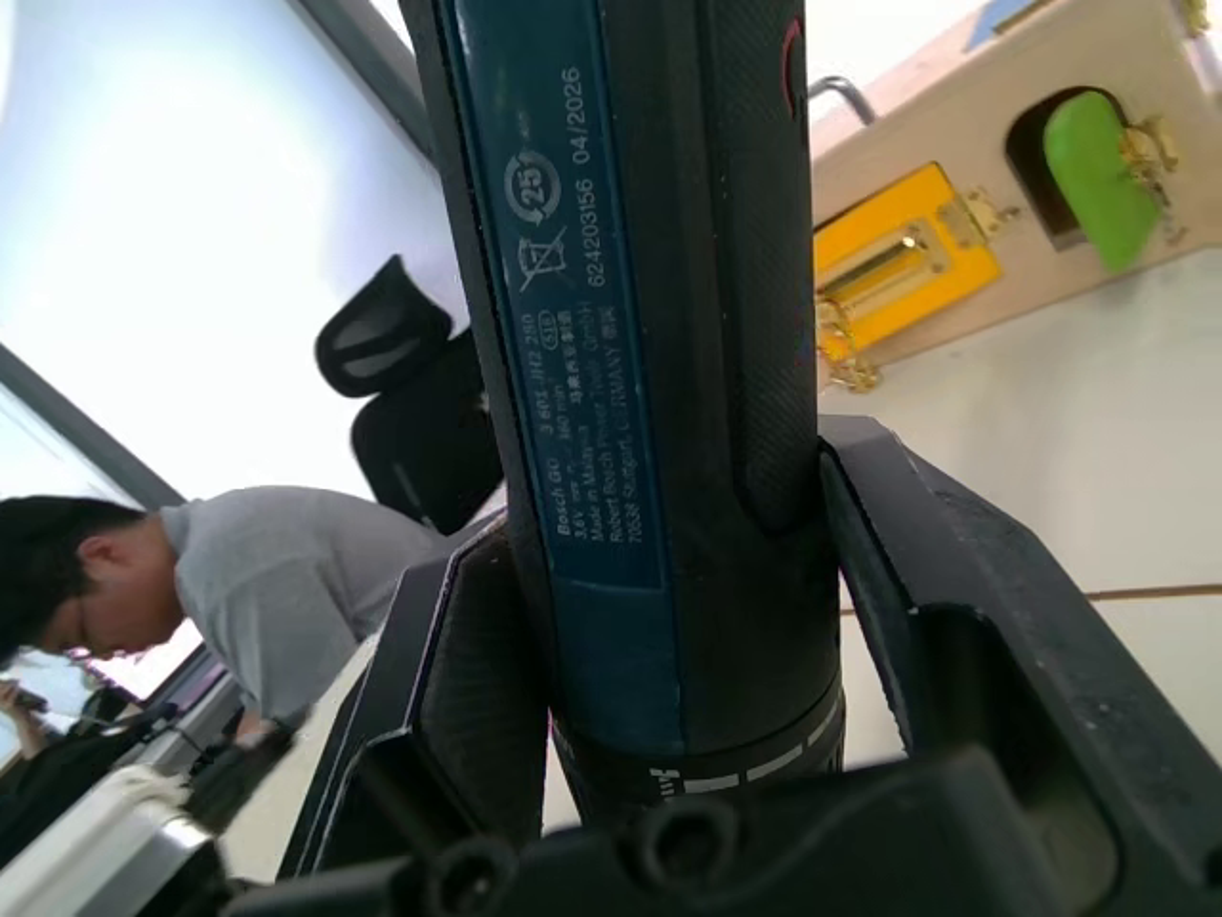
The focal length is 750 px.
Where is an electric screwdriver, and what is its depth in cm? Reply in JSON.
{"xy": [621, 138], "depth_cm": 5.6}
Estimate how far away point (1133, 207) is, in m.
0.316
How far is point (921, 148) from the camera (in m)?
0.334
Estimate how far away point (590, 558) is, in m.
0.070
